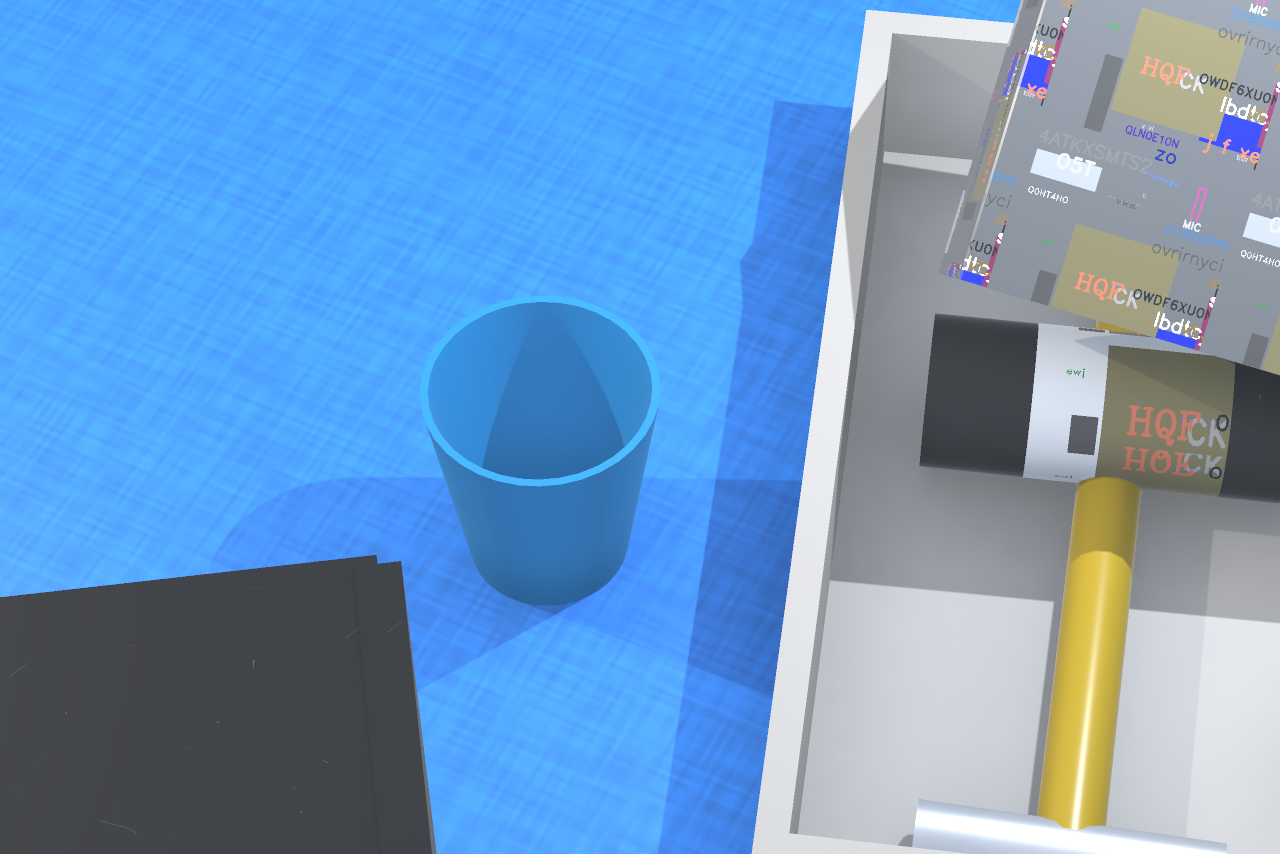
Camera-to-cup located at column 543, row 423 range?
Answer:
130 centimeters
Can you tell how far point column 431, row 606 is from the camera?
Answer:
129 centimeters
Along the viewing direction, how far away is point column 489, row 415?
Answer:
129 centimeters
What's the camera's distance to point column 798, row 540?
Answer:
122 centimeters
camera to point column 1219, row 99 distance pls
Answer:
120 centimeters
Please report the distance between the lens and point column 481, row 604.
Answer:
129 centimeters
